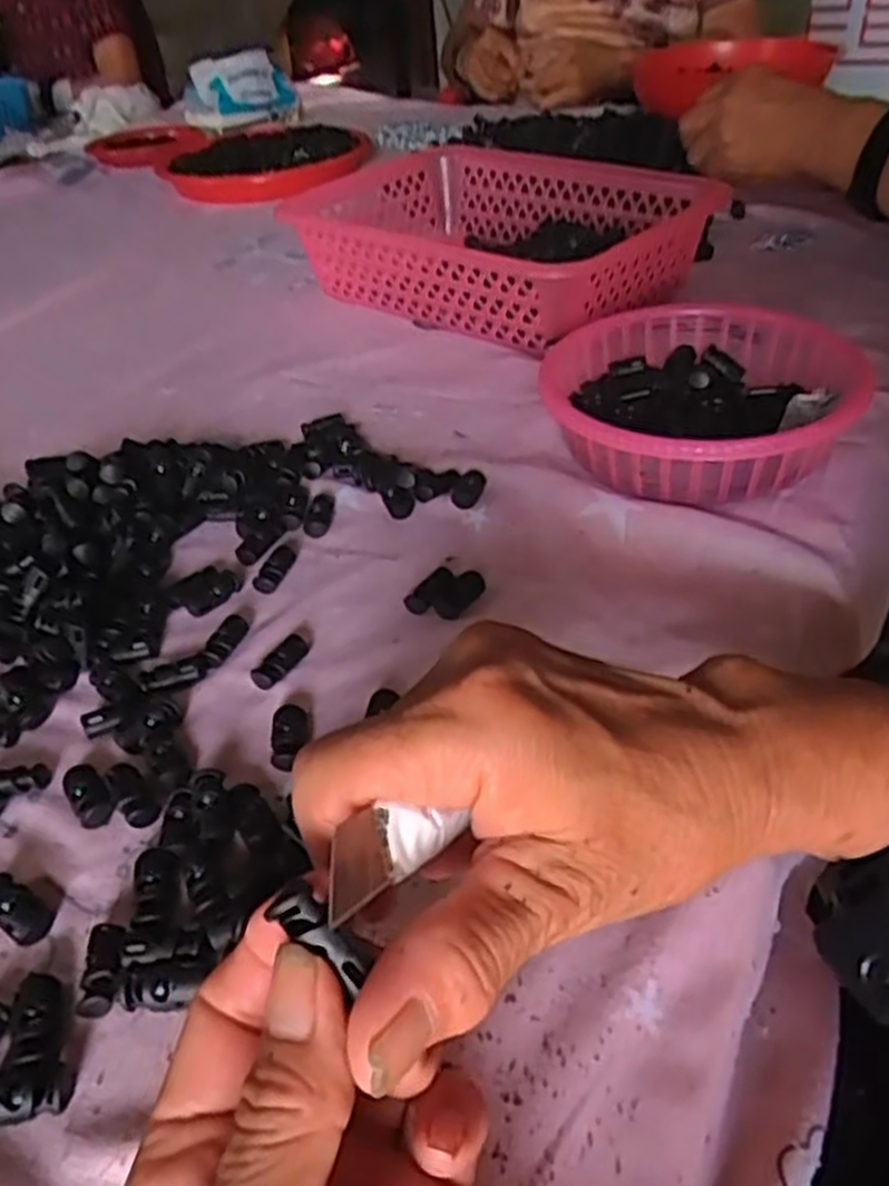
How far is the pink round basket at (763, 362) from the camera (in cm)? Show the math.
Opposite edges: (539, 389), (876, 389)
Actual size ≈ 18.9 cm
Apparent size = 876 - 539 = 337 px
Focal length ≈ 870 px
Depth = focal length · actual size / apparent size = 870 · 18.9 / 337 = 48.8 cm
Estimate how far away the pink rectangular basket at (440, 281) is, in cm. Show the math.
Opposite edges: (279, 213), (691, 269)
Actual size ≈ 32.2 cm
Apparent size = √((691 - 279)² + (269 - 213)²) = 416 px
Depth = focal length · actual size / apparent size = 870 · 32.2 / 416 = 67.3 cm
